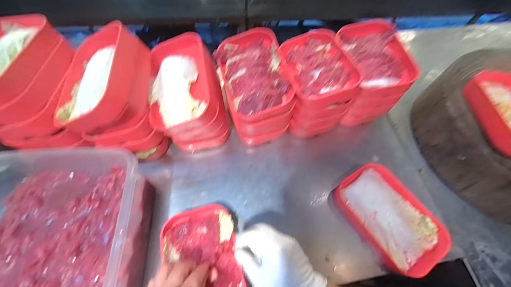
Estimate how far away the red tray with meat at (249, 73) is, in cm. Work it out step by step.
Endpoints: (243, 32), (272, 131)
Real size ~ 20.7 cm
Size in pixels = sqrt((272 - 243)**2 + (131 - 32)**2) = 103 px
Focal length ~ 220 px
Depth = focal length * real size / size in pixels = 220 * 20.7 / 103 = 44.2 cm
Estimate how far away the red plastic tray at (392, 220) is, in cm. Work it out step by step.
Endpoints: (346, 177), (435, 265)
Real size ~ 24.1 cm
Size in pixels = sqrt((435 - 346)**2 + (265 - 177)**2) = 125 px
Depth = focal length * real size / size in pixels = 220 * 24.1 / 125 = 42.4 cm
